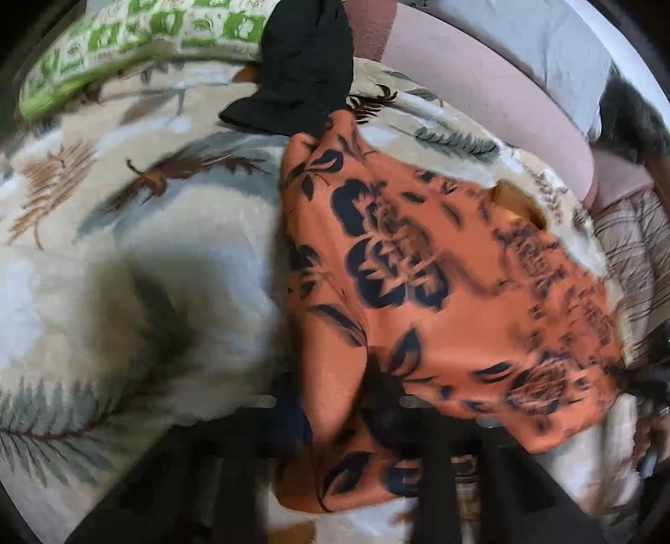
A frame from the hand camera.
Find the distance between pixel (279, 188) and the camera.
0.139 m
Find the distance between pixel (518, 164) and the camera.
0.333 m
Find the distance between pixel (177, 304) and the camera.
0.085 m
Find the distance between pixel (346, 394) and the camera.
0.089 m
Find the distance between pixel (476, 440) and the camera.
0.061 m
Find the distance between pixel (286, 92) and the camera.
0.193 m
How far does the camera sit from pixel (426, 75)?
0.291 m
